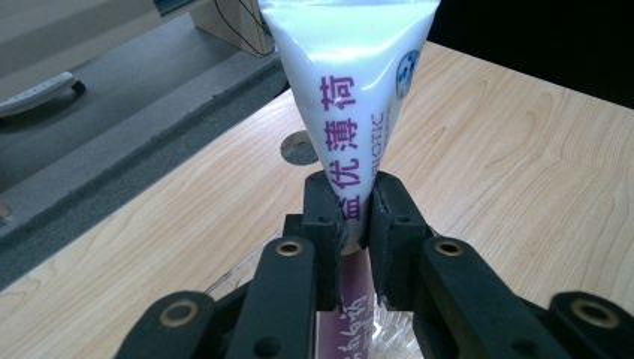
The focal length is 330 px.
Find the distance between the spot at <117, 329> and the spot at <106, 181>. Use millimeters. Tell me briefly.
The spot at <117, 329> and the spot at <106, 181> sit about 1103 millimeters from each other.

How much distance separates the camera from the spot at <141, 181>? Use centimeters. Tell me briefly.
Looking through the camera, the spot at <141, 181> is about 114.7 centimeters away.

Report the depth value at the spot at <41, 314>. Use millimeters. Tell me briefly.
The spot at <41, 314> has a depth from the camera of 253 millimeters.

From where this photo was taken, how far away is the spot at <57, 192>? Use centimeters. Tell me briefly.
The spot at <57, 192> appears at a camera distance of 114.1 centimeters.

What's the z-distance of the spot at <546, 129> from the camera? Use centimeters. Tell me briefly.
Measured from the camera, the spot at <546, 129> is 32.3 centimeters away.

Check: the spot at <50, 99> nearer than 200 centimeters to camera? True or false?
true

